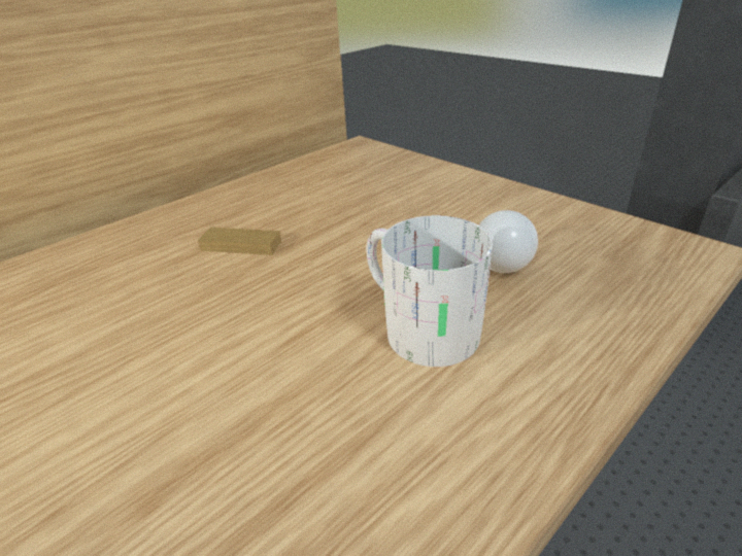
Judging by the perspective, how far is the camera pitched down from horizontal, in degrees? 34
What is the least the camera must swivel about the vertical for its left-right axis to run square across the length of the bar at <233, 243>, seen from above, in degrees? 77
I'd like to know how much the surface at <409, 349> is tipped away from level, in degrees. 87
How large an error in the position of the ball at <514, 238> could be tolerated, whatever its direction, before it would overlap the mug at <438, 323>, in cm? 6.1
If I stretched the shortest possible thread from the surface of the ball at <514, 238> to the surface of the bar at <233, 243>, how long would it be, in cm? 23.6
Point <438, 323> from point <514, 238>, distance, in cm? 15.4
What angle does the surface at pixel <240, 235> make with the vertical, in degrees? 90
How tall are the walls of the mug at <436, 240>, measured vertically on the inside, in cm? 9.8
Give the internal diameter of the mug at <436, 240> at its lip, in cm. 8.8
